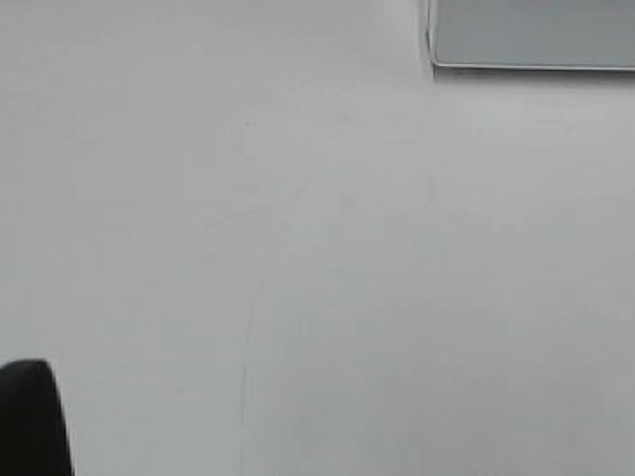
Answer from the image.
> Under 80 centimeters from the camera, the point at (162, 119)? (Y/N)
Y
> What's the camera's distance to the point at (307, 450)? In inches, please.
approximately 15.5 inches
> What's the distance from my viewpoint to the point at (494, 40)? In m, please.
approximately 0.510 meters
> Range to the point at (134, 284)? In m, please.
approximately 0.456 meters
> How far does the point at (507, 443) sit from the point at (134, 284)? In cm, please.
approximately 20.5 centimeters
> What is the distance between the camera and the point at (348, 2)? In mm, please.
approximately 598 millimeters
